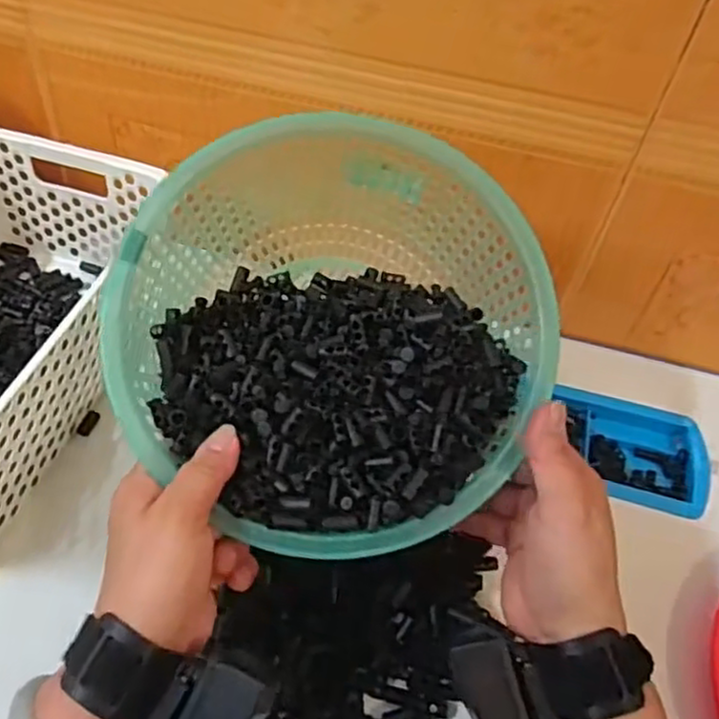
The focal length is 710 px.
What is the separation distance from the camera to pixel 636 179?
497 millimetres

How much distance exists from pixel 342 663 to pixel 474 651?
0.095 m

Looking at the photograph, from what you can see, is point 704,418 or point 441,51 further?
point 704,418

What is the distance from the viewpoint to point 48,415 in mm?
447

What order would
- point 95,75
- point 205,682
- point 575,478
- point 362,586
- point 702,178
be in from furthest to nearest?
point 95,75
point 702,178
point 362,586
point 575,478
point 205,682

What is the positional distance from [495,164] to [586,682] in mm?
338

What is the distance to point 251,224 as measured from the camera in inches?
18.06

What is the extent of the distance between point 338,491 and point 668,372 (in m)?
0.346

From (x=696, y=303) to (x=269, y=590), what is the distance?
39.3cm

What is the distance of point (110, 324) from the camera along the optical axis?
36.2 cm

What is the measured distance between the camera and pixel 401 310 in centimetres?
43.5

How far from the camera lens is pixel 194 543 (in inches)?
12.80

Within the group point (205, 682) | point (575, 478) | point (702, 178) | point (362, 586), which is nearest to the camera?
point (205, 682)

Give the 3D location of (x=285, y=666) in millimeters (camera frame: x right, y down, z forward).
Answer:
(-43, 174, 406)

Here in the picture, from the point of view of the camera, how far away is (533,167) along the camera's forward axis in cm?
50.7

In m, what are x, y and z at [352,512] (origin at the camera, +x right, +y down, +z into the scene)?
(-0.004, 0.077, 0.363)

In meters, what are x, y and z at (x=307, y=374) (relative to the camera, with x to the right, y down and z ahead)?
(-0.030, 0.008, 0.395)

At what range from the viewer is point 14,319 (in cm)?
54.5

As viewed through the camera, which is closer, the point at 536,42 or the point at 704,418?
the point at 536,42

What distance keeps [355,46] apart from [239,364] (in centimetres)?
23.3

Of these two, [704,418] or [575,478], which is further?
[704,418]

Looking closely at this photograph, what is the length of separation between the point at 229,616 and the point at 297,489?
10.7cm

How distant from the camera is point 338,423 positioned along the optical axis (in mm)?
375
